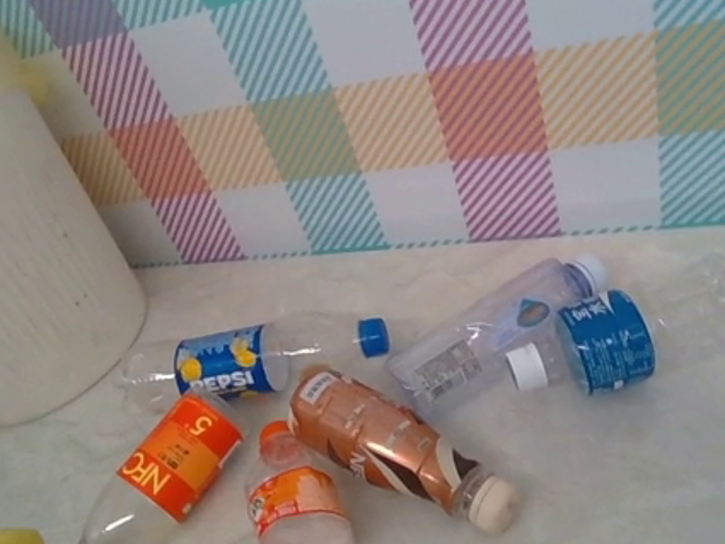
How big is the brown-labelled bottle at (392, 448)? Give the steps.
Physical size ≈ 16.7 cm
Opposite edges: (294, 393), (514, 517)
Size in pixels = √((514 − 294)² + (517 − 393)²) = 253 px
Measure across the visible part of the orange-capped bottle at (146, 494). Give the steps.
Physical size ≈ 5.6 cm
Opposite edges: (116, 471), (179, 520)
Size in pixels = √((179 − 116)² + (520 − 471)²) = 80 px
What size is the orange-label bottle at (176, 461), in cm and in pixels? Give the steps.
Physical size ≈ 7.5 cm
Opposite edges: (149, 497), (217, 409)
Size in pixels = √((217 − 149)² + (497 − 409)²) = 111 px
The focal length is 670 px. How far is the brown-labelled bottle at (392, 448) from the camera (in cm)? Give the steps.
Depth = focal length × physical size / size in pixels = 670 × 16.7 / 253 = 44.2 cm
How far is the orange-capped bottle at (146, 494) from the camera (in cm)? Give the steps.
Depth = focal length × physical size / size in pixels = 670 × 5.6 / 80 = 46.9 cm
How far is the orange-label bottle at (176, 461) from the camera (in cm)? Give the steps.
Depth = focal length × physical size / size in pixels = 670 × 7.5 / 111 = 45.3 cm
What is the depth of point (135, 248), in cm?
80.5
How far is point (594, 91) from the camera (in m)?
0.529
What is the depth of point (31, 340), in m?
0.595
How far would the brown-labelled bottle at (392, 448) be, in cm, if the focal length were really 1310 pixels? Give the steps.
Depth = focal length × physical size / size in pixels = 1310 × 16.7 / 253 = 86.5 cm
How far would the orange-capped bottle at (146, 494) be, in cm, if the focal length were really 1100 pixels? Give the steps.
Depth = focal length × physical size / size in pixels = 1100 × 5.6 / 80 = 77.0 cm
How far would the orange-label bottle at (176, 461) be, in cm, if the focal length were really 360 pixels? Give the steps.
Depth = focal length × physical size / size in pixels = 360 × 7.5 / 111 = 24.3 cm
